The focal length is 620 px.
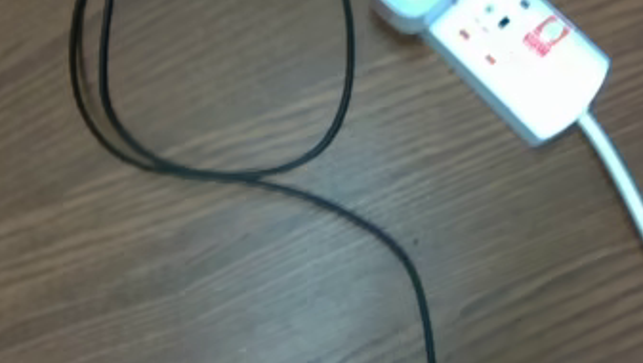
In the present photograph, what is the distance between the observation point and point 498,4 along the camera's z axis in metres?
0.384

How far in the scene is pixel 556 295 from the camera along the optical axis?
377 mm

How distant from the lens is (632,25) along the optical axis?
401mm

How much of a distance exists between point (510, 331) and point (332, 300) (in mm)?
109

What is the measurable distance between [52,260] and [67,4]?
18.3 cm

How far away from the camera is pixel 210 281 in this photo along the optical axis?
1.306ft

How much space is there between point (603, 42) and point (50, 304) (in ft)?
1.308

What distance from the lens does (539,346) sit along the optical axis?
37.2cm

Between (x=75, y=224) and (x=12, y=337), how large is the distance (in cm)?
8.6

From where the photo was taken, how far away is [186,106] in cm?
42.1

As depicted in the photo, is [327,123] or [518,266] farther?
[327,123]

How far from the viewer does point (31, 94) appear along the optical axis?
1.422 ft

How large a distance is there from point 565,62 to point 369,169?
0.437ft

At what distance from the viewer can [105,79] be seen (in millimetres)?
428

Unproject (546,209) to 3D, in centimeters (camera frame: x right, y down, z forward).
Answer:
(13.9, 1.7, 38.6)

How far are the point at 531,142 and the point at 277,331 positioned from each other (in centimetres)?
19.8

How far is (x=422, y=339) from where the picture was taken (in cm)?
38.0

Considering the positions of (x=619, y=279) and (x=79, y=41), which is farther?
(x=79, y=41)

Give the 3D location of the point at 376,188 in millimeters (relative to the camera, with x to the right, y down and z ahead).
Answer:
(35, 4, 399)

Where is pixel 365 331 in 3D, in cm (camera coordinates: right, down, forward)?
(2.7, 9.3, 38.4)

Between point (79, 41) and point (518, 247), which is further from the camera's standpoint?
point (79, 41)
